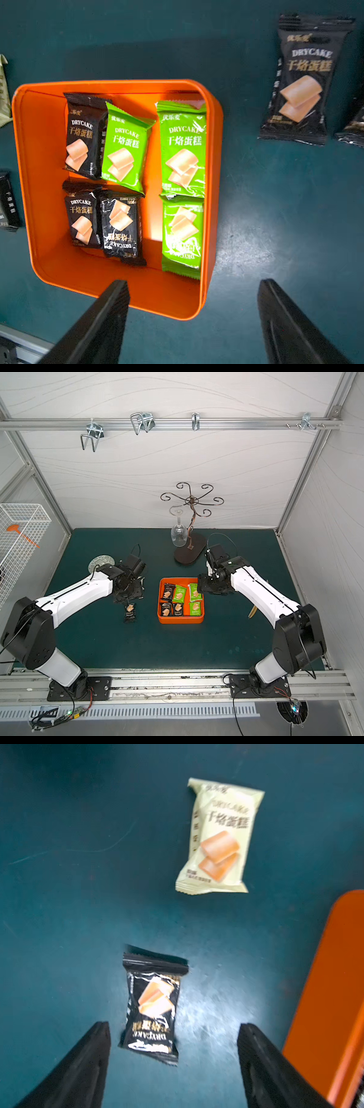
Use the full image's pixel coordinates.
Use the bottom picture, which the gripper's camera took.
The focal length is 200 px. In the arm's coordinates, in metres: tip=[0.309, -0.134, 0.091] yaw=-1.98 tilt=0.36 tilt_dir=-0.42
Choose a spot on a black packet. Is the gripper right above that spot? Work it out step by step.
Black packet: at (153, 1005)
Spot straight below the gripper: (175, 981)
Gap right in the image ≈ -0.018 m
Gap up in the image ≈ -0.019 m
Image right, in the arm's axes = (cos(yaw), sin(yaw)) = (cos(-1.98), sin(-1.98)) = (-0.398, -0.917)
Image up, in the arm's axes = (-sin(yaw), cos(yaw)) = (0.917, -0.398)
Move = gap right · image right + gap up · image up = -0.018 · (-0.398, -0.917) + (-0.019) · (0.917, -0.398) = (-0.010, 0.024) m
Goal = tip + move = (0.309, -0.134) + (-0.010, 0.024) = (0.299, -0.110) m
Distance to move = √((-0.010)² + 0.024²) = 0.026 m
Lined up (within 0.02 m)? 0.026 ≥ 0.02, so no
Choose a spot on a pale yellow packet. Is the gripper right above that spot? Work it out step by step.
Pale yellow packet: at (218, 837)
Spot straight below the gripper: (175, 981)
Gap right in the image ≈ 0.030 m
Gap up in the image ≈ 0.098 m
Image right, in the arm's axes = (cos(yaw), sin(yaw)) = (cos(-1.98), sin(-1.98)) = (-0.398, -0.917)
Image up, in the arm's axes = (-sin(yaw), cos(yaw)) = (0.917, -0.398)
Move = gap right · image right + gap up · image up = 0.030 · (-0.398, -0.917) + 0.098 · (0.917, -0.398) = (0.078, -0.067) m
Goal = tip + move = (0.309, -0.134) + (0.078, -0.067) = (0.387, -0.201) m
Distance to move = √(0.078² + (-0.067)²) = 0.103 m
Lined up (within 0.02 m)? 0.103 ≥ 0.02, so no
